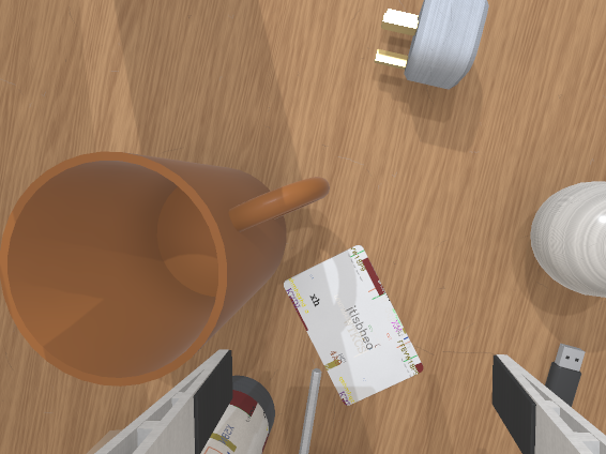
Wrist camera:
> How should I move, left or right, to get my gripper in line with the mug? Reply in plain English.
left
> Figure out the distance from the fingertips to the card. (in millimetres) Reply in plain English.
The card is 93 mm away.
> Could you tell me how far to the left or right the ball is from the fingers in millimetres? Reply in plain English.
Should be 104 mm right.
